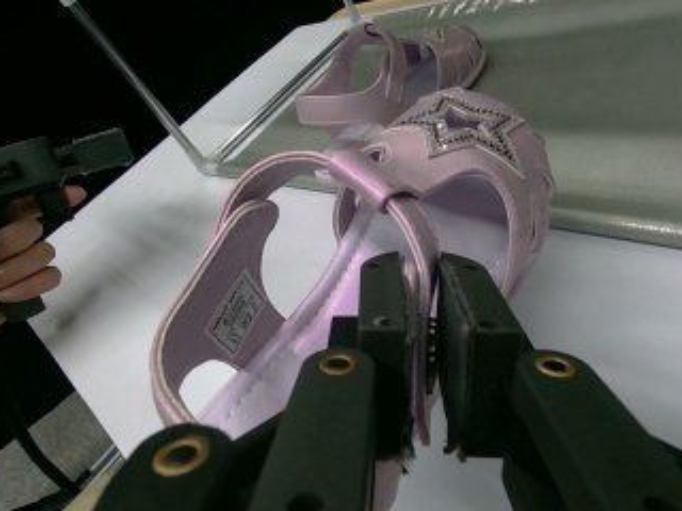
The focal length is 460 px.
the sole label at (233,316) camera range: 16.5 centimetres
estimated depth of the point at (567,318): 18.5 centimetres
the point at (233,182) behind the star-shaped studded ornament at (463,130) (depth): 27.3 centimetres
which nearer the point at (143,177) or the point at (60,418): the point at (143,177)
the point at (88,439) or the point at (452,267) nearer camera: the point at (452,267)
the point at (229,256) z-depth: 15.8 centimetres
